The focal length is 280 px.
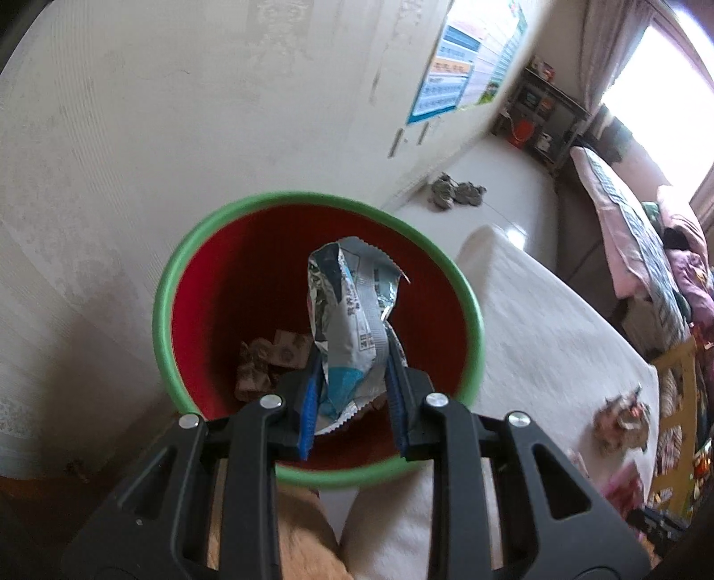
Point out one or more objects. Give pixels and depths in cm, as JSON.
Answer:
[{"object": "red bin", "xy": [214, 286], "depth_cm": 22.0}, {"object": "grey-covered bench", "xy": [536, 339], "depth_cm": 24.6}, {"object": "silver-blue wrapper", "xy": [353, 312], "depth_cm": 10.5}]

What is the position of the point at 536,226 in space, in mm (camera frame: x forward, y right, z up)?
(1206, 950, 290)

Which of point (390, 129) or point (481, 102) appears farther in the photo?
point (481, 102)

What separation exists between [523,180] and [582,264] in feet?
3.23

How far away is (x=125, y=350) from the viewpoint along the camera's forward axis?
10.78 inches

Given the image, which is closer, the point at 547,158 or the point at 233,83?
the point at 233,83

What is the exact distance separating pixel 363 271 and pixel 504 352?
0.628ft

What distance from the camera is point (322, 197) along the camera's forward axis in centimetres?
24.9

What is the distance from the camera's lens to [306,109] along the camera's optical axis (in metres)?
0.31

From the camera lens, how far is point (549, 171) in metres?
1.84

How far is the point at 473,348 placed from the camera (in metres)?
0.18

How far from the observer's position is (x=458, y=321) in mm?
206

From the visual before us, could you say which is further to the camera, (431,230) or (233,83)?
(431,230)

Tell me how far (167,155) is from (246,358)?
24.5cm

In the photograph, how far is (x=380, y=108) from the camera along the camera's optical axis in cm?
44.3

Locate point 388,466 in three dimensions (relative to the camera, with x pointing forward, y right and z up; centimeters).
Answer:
(13.2, 1.9, -10.6)

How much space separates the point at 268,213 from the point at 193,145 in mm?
112

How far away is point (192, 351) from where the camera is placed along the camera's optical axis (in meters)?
0.19
